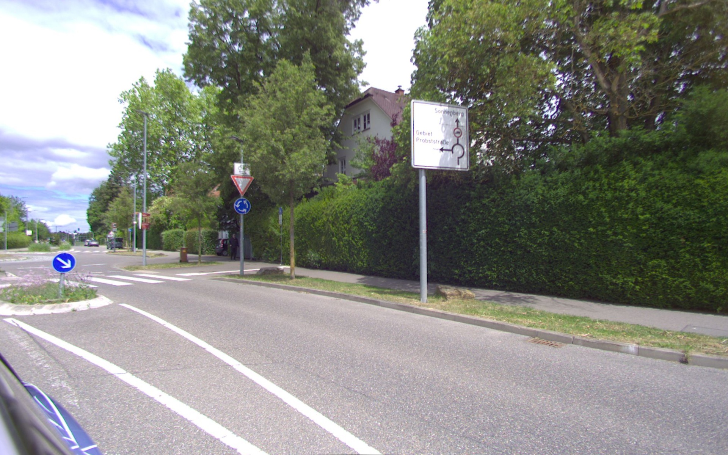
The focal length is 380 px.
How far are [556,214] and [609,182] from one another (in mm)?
1337

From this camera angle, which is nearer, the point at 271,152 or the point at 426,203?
the point at 271,152

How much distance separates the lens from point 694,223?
25.0 ft

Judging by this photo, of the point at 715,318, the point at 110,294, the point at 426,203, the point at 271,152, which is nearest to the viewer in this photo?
the point at 715,318

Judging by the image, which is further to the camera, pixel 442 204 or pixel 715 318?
pixel 442 204

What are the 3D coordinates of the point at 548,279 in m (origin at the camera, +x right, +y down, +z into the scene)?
(4.93, 1.35, 9.81)

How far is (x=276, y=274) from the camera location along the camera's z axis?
1596cm

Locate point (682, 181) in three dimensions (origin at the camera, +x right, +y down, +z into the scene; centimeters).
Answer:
(671, -91, 782)

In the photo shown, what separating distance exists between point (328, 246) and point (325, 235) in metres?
0.66

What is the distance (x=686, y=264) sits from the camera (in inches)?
303

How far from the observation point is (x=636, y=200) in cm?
836

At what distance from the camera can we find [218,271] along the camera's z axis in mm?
18002

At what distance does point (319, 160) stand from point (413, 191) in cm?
358

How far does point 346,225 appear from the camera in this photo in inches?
648

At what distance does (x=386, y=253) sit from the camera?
47.3ft

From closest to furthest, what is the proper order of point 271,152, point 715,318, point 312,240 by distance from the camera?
1. point 715,318
2. point 271,152
3. point 312,240

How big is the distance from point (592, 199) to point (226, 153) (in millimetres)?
19557

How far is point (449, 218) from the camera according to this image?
12210mm

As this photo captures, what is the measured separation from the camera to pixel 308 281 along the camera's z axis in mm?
13218

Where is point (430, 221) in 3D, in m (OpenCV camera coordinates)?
(2.44, -0.17, 12.77)

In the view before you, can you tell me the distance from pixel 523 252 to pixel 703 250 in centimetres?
365

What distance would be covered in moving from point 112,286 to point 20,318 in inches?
214

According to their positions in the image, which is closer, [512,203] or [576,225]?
[576,225]
